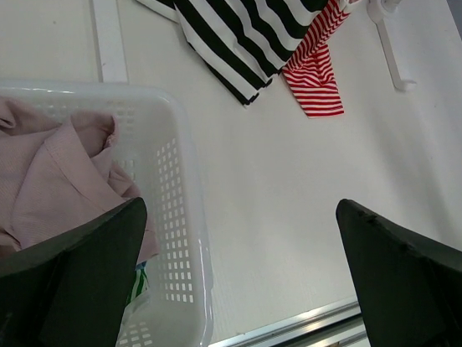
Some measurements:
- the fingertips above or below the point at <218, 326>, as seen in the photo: above
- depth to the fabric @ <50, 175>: 25.3 centimetres
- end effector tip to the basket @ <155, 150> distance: 24.8 centimetres
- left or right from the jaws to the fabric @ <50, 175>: left
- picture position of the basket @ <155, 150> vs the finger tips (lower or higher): higher
